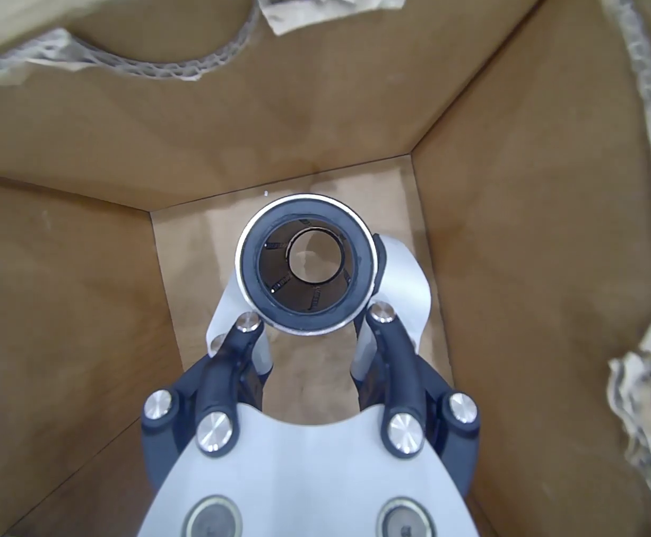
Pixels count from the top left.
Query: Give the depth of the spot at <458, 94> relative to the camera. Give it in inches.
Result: 4.6 inches
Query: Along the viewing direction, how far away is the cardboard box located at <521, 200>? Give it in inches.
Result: 3.8 inches
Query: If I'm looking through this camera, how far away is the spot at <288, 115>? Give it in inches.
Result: 4.2 inches
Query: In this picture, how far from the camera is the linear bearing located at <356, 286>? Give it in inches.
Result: 3.7 inches
